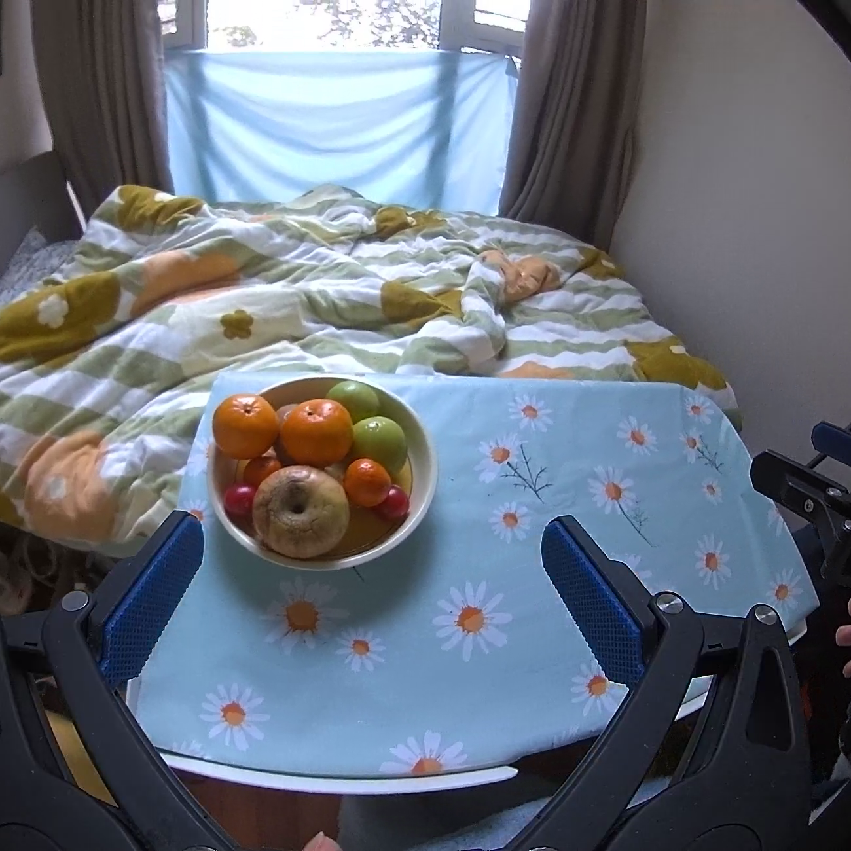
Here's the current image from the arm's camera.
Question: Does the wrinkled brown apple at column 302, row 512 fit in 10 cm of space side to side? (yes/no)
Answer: yes

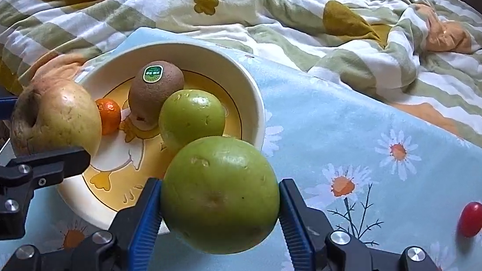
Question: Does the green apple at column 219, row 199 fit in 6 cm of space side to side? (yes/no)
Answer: yes

